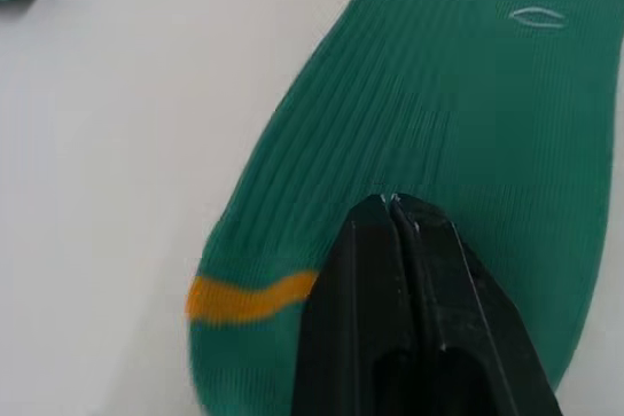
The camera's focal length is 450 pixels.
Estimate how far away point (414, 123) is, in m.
0.113
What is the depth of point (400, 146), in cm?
11.1
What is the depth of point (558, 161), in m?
0.106
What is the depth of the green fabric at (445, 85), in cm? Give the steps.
Actual size ≈ 7.9 cm
Opposite edges: (319, 47), (612, 137)
Size in pixels = √((612 - 319)² + (137 - 47)²) = 307 px
Distance = focal length × actual size / size in pixels = 450 × 7.9 / 307 = 11.6 cm
